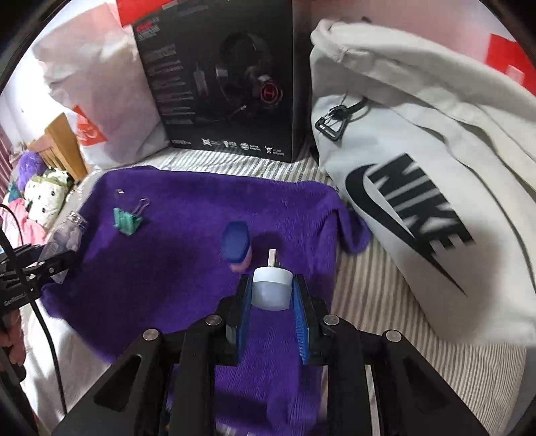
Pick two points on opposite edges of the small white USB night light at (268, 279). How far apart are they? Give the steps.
Physical span ~ 2.2 cm
Edges: (253, 278), (292, 281)
Span in pixels = sqrt((292 - 253)**2 + (281 - 278)**2) = 39 px
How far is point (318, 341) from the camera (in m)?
0.066
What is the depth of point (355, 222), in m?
0.190
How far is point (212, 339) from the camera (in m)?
0.066
